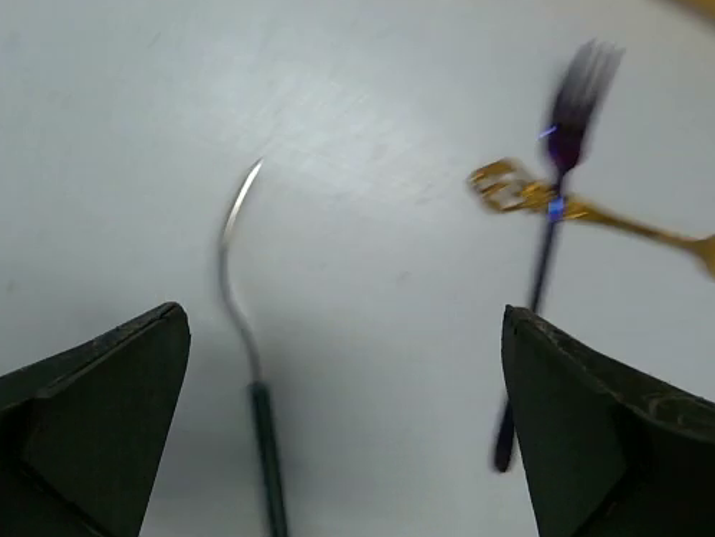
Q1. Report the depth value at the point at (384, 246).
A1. 267 millimeters

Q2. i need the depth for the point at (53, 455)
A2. 88 millimeters

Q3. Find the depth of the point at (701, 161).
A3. 299 millimeters

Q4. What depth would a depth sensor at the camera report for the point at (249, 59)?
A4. 249 millimeters

